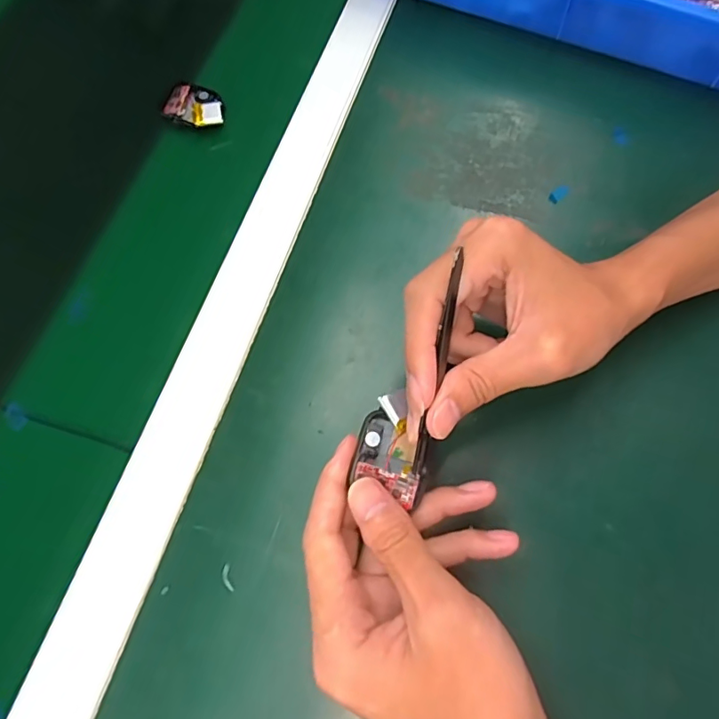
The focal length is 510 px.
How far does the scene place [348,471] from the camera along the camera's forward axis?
25.6cm

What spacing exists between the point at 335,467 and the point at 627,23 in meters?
0.371

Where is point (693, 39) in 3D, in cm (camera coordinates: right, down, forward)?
(24.1, -23.1, 32.3)

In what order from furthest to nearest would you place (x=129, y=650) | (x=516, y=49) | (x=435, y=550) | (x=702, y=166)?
1. (x=516, y=49)
2. (x=702, y=166)
3. (x=129, y=650)
4. (x=435, y=550)

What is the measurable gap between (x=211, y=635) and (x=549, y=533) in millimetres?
184

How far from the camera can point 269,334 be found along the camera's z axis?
13.11 inches

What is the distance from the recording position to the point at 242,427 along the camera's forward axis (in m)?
0.318

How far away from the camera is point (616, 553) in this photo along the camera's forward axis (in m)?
0.282

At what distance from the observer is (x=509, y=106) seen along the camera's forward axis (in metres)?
0.368

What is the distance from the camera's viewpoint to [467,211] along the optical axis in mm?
347

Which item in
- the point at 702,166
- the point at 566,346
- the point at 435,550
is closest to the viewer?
the point at 566,346

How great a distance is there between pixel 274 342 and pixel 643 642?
25.5 centimetres

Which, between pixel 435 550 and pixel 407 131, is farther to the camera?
pixel 407 131

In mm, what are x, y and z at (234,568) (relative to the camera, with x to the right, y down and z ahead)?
(-65, 107, 300)

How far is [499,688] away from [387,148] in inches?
12.63

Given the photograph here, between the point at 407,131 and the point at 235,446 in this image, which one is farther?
the point at 407,131

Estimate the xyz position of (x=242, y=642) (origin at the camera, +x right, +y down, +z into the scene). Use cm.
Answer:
(-5.8, 13.9, 29.1)

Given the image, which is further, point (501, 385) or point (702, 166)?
point (702, 166)

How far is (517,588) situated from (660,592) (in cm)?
7.5

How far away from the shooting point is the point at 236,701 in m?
0.284

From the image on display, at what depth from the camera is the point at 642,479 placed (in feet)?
0.952

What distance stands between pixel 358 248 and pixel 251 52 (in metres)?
0.197

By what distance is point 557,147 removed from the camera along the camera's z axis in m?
0.356
